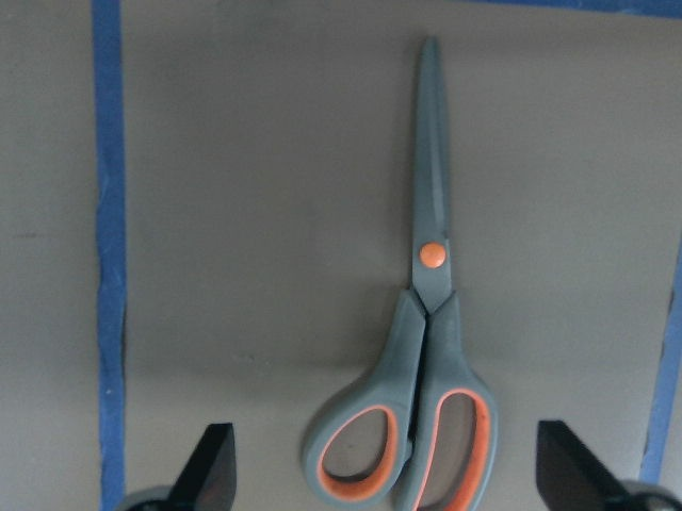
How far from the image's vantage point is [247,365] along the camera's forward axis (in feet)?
0.652

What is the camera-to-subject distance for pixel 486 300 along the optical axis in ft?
0.667

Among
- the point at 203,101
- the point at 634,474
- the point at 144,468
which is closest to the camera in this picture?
the point at 203,101

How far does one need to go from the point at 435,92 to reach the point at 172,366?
0.486ft

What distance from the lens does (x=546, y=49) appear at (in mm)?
188

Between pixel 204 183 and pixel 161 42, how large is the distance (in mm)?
52

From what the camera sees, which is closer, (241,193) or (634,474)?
(241,193)

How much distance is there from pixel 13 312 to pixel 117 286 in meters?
0.040

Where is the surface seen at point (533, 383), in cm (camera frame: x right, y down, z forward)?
(8.0, 5.5, 21.1)

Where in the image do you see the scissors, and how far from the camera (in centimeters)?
(426,350), 20.0 centimeters

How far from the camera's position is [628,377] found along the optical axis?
0.704ft

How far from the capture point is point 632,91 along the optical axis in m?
0.194

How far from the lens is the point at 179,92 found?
0.179m

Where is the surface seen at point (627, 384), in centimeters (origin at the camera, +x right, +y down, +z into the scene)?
(12.3, 5.7, 21.5)

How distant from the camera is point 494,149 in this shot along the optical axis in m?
0.193

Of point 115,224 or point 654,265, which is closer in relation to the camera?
point 115,224

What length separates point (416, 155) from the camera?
0.189m

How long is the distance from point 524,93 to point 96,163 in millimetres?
163
